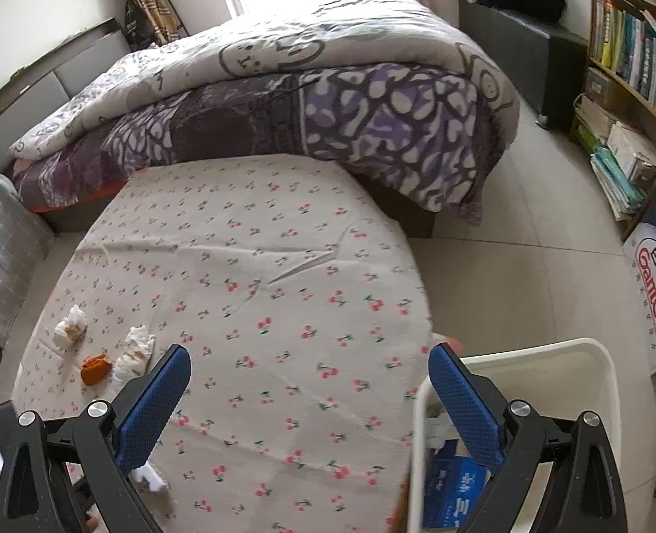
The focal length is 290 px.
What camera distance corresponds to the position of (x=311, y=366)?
245 millimetres

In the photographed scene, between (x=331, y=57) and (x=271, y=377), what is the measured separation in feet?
1.506

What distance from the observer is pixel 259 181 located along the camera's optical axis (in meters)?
0.393

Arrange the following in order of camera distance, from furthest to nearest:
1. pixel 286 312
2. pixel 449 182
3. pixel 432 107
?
1. pixel 449 182
2. pixel 432 107
3. pixel 286 312

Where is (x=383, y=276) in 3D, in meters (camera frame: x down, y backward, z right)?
(0.009, -0.284, 0.054)

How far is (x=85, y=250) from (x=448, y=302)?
0.686 metres

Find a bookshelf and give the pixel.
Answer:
(630, 74)

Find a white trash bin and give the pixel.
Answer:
(597, 383)

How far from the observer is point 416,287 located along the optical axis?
0.286 m

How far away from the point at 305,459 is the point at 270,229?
0.819 ft

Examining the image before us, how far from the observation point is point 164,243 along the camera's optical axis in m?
0.353

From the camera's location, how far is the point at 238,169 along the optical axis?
0.418m

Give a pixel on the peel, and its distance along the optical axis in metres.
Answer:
(94, 368), 0.254 metres

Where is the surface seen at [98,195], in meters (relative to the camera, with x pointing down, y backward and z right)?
(-0.203, -0.628, -0.646)

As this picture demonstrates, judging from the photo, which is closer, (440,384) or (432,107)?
(440,384)

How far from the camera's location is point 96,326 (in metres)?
0.308

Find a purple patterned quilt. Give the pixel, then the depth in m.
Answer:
[311, 97], 0.391 m

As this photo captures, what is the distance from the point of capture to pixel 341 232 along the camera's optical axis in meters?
0.322

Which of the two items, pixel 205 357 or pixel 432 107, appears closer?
pixel 205 357

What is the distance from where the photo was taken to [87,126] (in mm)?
593

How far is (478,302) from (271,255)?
414 mm
